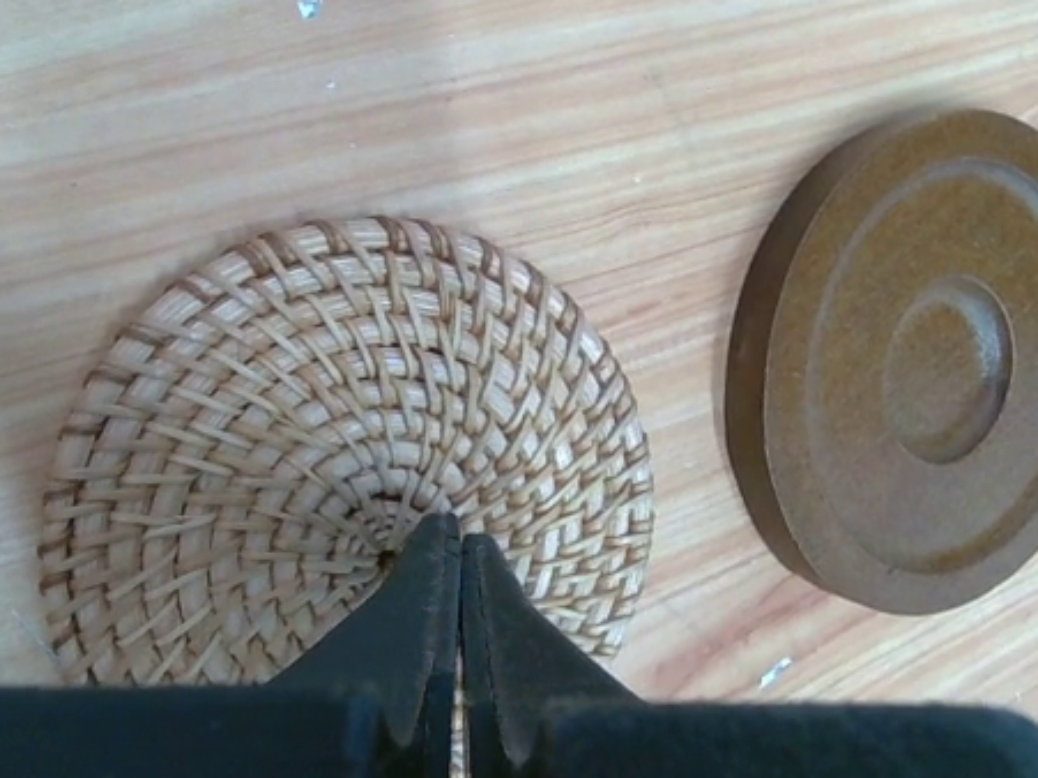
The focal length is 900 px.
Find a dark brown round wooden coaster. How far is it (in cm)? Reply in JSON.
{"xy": [926, 332], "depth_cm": 19.5}
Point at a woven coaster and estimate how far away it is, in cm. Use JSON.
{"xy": [339, 383], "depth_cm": 14.3}
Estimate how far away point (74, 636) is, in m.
0.133
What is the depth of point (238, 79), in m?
0.135
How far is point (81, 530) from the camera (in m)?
0.131
